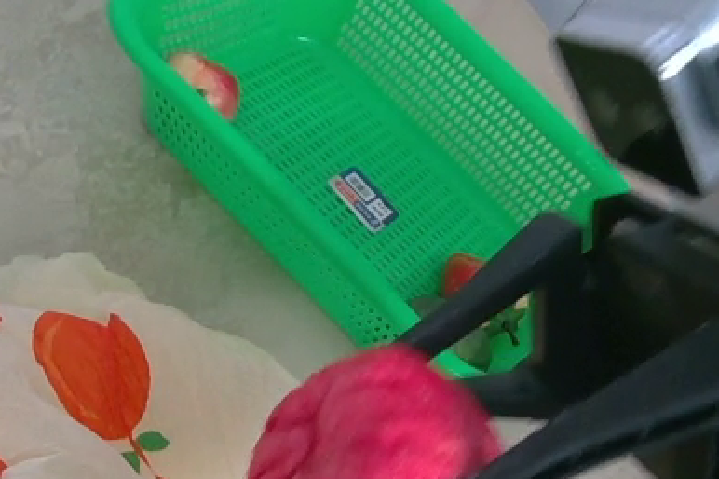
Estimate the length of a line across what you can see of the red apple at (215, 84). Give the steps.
Actual span ≈ 5.1 cm
Edges: (182, 52), (237, 105)
Span in pixels = √((237 - 182)² + (105 - 52)²) = 76 px
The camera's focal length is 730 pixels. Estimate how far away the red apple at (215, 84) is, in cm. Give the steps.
Distance from the camera = focal length × actual span / span in pixels = 730 × 5.1 / 76 = 49.0 cm
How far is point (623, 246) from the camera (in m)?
0.204
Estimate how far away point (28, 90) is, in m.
0.497
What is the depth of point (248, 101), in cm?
57.2
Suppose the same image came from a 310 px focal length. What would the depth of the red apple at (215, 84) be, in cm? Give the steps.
Distance from the camera = focal length × actual span / span in pixels = 310 × 5.1 / 76 = 20.8 cm
